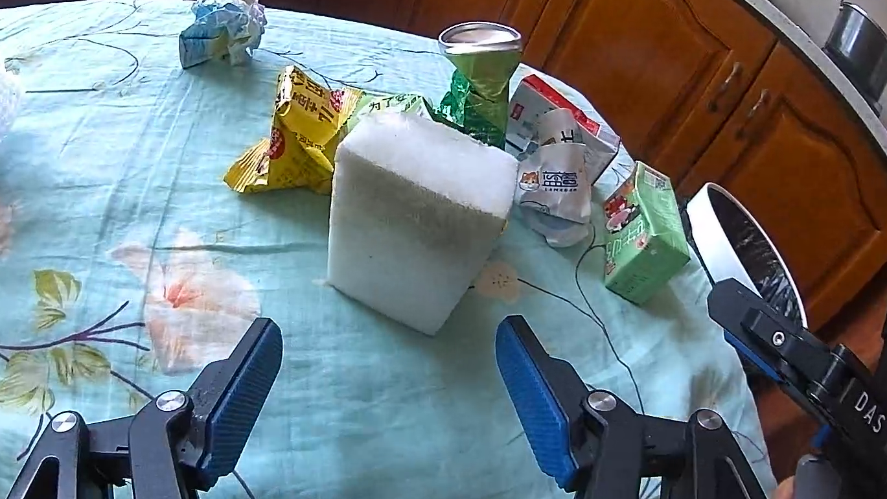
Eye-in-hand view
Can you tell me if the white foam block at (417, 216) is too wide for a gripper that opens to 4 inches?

no

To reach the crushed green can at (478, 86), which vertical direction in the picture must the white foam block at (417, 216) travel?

up

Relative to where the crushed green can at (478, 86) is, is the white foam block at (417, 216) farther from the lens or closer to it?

closer

